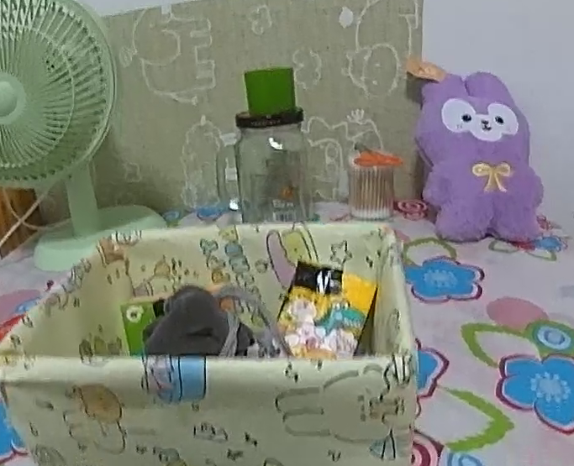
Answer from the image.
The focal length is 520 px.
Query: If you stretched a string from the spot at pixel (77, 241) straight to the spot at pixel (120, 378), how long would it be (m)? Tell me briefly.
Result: Straight-line distance, the spot at pixel (77, 241) to the spot at pixel (120, 378): 0.429 metres.
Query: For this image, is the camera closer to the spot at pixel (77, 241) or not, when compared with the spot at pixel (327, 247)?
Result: no
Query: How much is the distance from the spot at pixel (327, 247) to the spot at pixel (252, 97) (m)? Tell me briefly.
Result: The distance from the spot at pixel (327, 247) to the spot at pixel (252, 97) is 0.259 metres.
